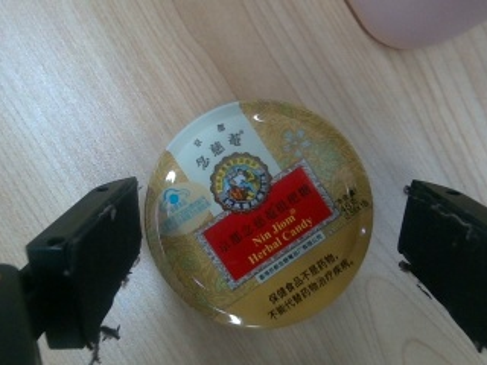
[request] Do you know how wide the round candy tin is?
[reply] 0.069 meters
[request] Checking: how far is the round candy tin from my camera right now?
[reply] 0.100 meters
